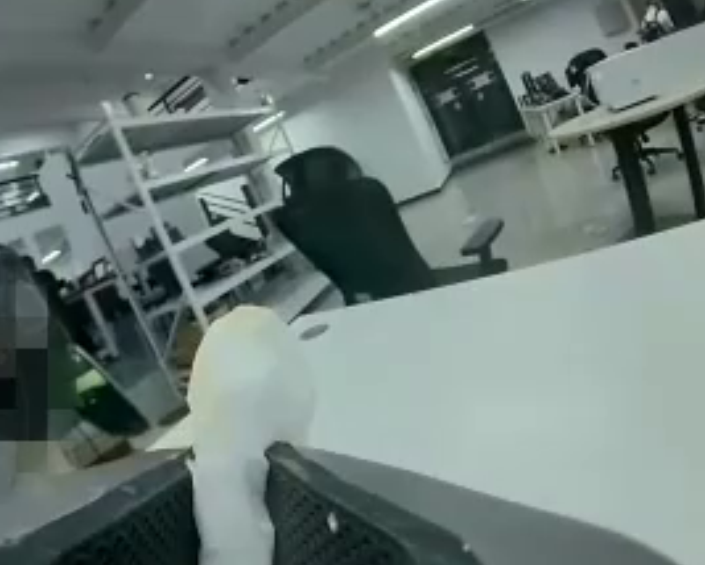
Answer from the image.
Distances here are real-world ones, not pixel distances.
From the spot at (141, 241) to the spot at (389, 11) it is 472 cm.
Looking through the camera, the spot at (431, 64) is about 581 cm away.
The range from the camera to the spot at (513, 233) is 337 cm.
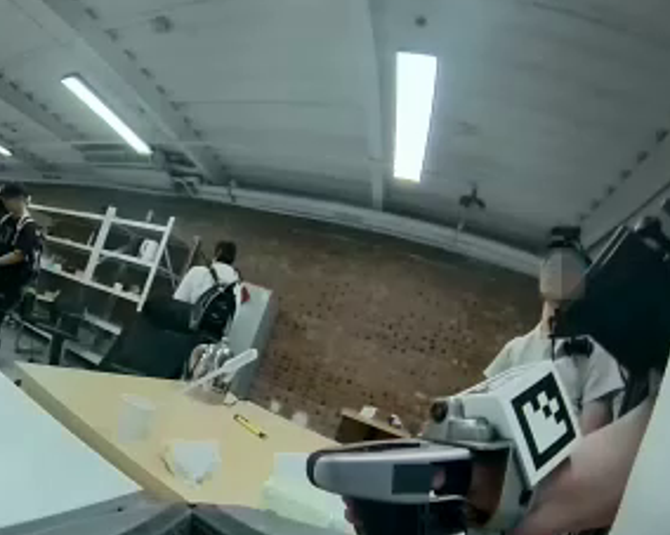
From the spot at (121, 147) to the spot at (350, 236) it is 291 cm.
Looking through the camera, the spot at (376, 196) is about 366 cm away.
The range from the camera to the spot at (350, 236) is 406 cm.
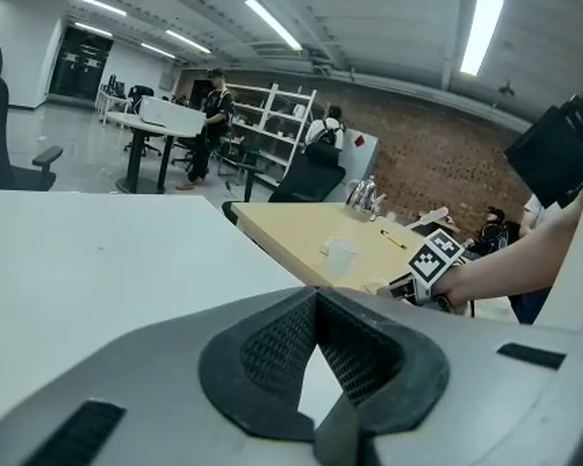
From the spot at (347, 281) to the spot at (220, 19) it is 463 cm.
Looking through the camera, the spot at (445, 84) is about 203 cm away.
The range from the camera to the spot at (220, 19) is 243 cm.
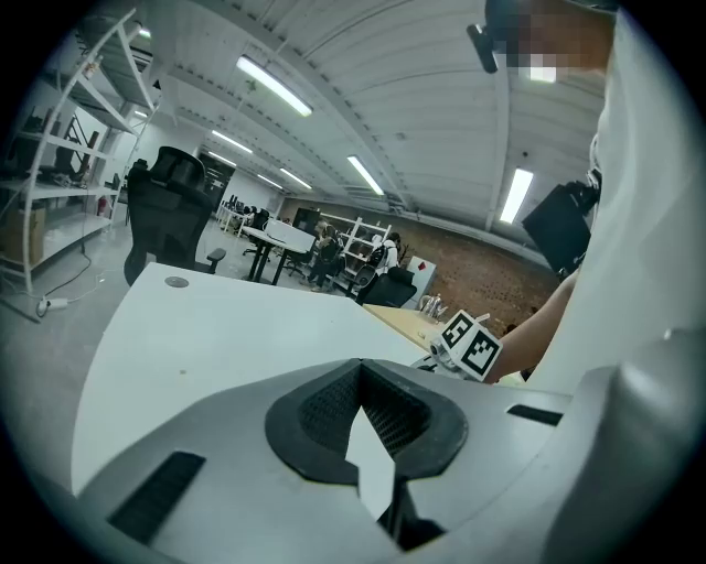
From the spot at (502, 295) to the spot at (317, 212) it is 472 cm.
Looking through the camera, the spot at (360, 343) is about 45 cm away.
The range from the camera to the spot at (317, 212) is 410 cm.
